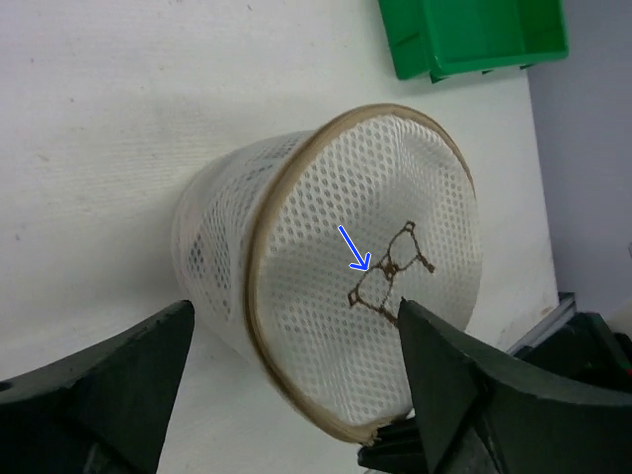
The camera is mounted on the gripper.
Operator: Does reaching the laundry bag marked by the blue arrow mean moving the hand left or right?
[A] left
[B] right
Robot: B
